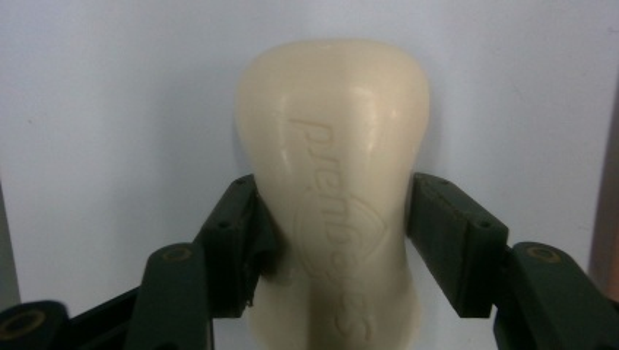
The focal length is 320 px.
| the spot at pixel [91, 169] distance from viewpoint | 12 centimeters |
| 3D distance between the spot at pixel [187, 92] and the spot at pixel [575, 28] | 14 centimeters |
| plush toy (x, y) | not visible |
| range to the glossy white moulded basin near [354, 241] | not in frame |
| Euclidean distance the spot at pixel [580, 212] to the white table near [110, 110] | 18 centimeters |
